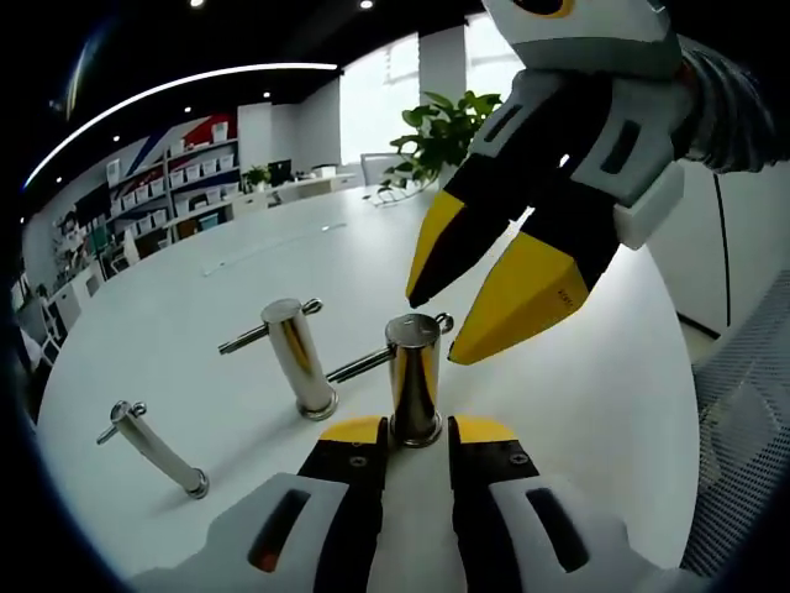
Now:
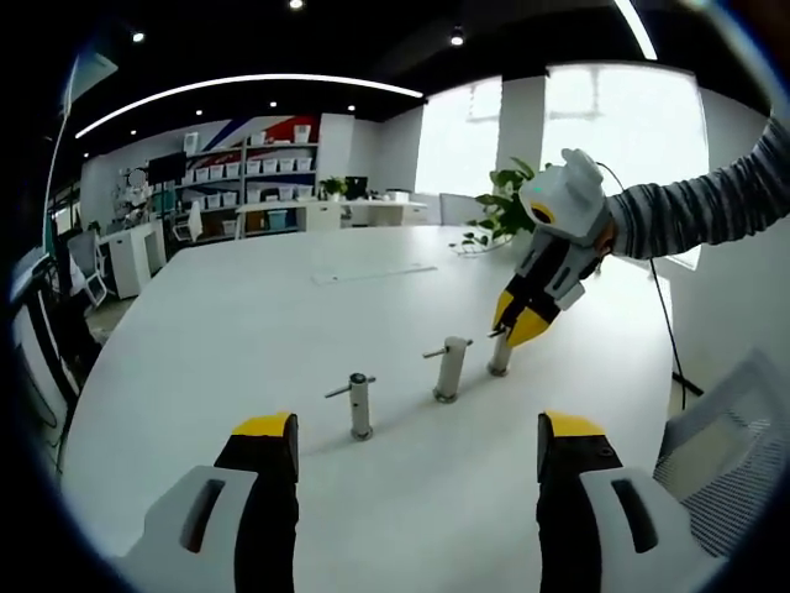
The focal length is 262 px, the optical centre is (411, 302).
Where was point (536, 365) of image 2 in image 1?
hidden
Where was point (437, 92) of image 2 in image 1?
[352, 60]
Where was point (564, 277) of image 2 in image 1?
moved
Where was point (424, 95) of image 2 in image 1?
[339, 67]
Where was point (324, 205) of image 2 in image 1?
[249, 198]
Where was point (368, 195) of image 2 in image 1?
[294, 177]
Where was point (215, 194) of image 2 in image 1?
[145, 217]
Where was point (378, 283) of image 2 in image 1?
[268, 257]
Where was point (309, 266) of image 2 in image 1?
[203, 259]
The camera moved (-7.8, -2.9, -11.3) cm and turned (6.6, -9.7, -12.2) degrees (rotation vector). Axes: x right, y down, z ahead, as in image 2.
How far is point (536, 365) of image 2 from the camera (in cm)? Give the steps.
Match in image 1: hidden, so can't triangulate
Estimated depth ≈ 30.3 cm
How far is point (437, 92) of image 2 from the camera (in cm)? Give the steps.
Match in image 1: (352, 60)
Lens distortion: too large to triangulate
Estimated depth ≈ 324.3 cm
